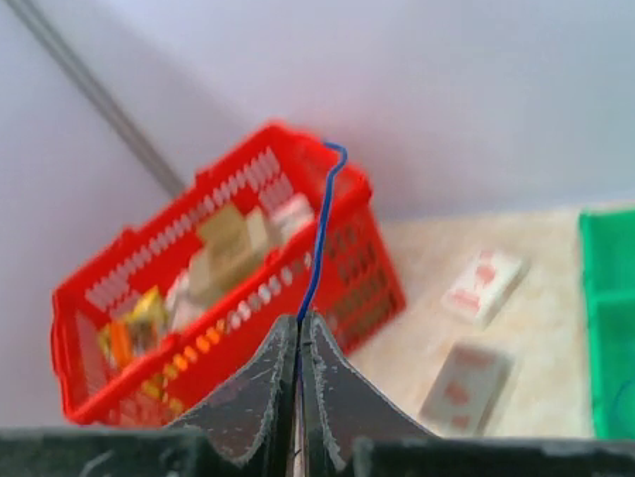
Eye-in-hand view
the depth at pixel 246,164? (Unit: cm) 89.7 centimeters or so.
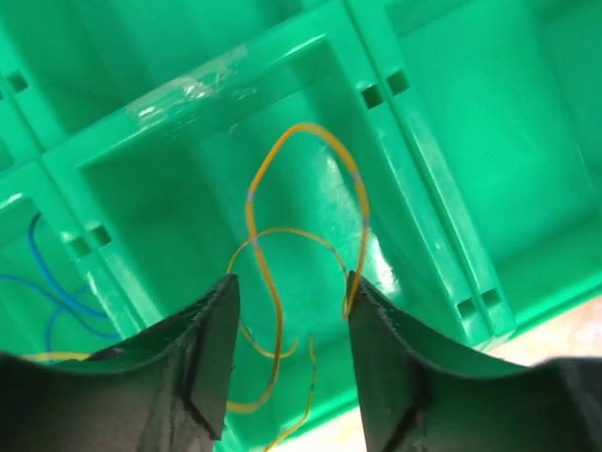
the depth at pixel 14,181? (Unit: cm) 13.7 centimeters or so.
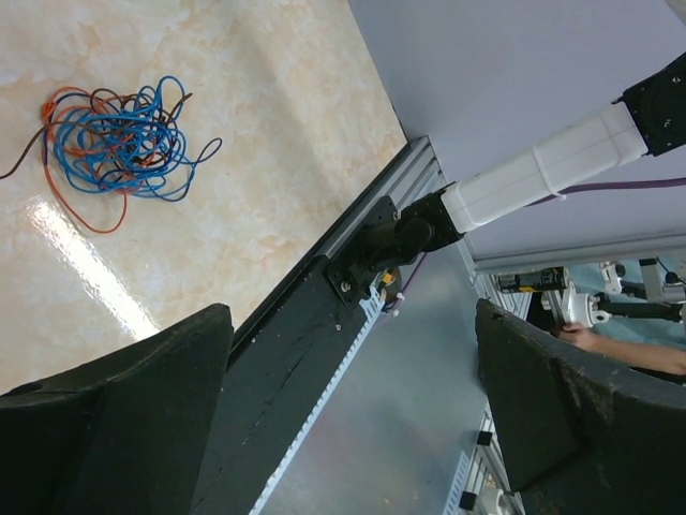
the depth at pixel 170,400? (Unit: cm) 10.1 centimeters or so.
